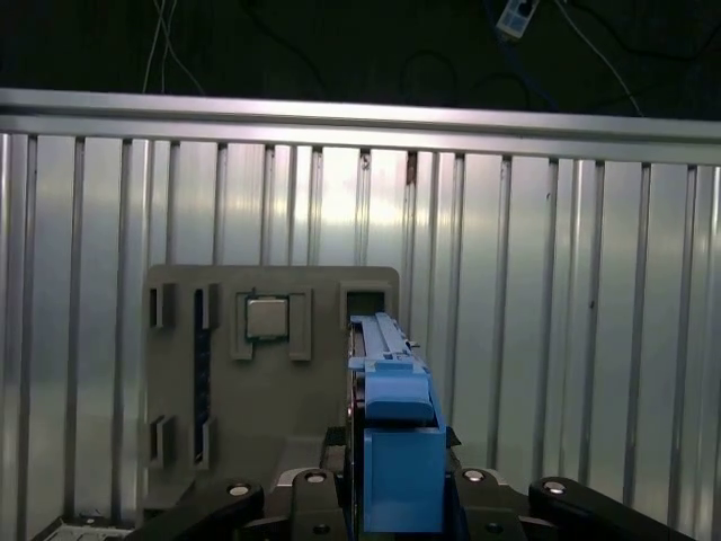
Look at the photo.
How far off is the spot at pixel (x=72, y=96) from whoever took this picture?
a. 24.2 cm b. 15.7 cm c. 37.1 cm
c.

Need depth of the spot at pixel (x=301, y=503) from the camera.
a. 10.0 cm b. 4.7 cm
a.

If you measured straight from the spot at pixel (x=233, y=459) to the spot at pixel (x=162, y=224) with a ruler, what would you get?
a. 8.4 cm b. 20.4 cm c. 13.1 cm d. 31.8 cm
b.

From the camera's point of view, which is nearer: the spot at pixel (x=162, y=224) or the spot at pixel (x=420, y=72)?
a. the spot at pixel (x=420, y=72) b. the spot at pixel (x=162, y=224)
b.

